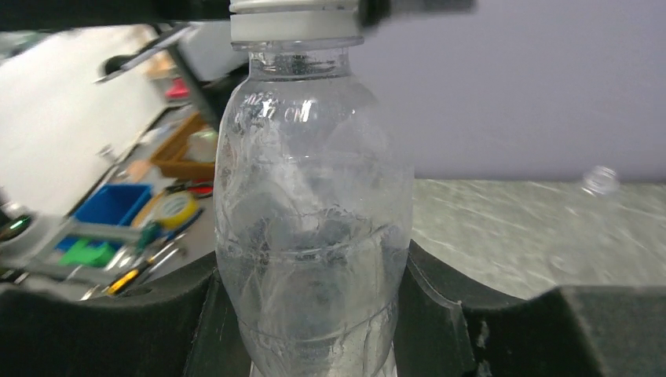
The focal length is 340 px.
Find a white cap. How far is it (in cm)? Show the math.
Location: (315, 21)
Edges: (231, 20), (356, 20)
Size in pixels = 356 - 231 = 125 px
Physical size: about 3.0 cm
Distance = focal length * physical size / size in pixels = 340 * 3.0 / 125 = 8.2 cm
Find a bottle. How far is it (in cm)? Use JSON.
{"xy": [315, 170], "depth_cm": 8.1}
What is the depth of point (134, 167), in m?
2.512
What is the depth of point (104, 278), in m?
0.740
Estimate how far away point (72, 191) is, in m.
2.296
